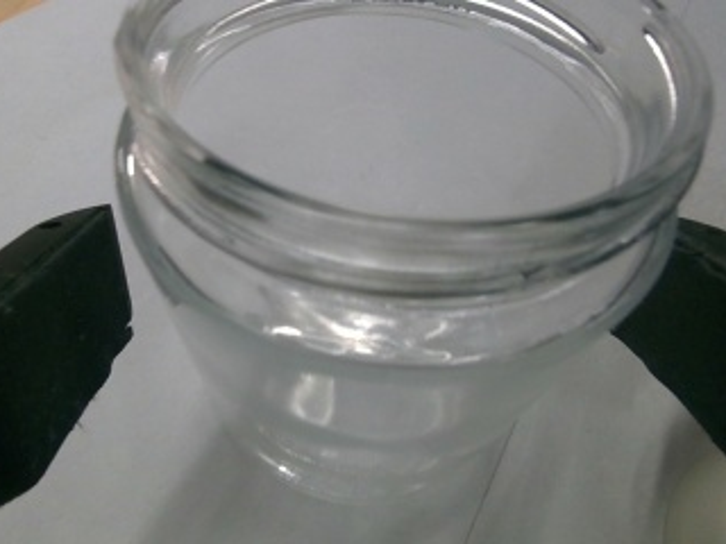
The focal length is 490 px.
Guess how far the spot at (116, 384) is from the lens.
14 cm or so.
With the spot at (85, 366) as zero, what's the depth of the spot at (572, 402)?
Something like 7 cm.
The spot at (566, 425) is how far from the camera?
Somewhere near 15 cm.
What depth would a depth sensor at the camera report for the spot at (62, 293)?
Looks like 7 cm.
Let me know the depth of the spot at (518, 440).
About 14 cm.
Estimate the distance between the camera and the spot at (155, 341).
Close to 15 cm.
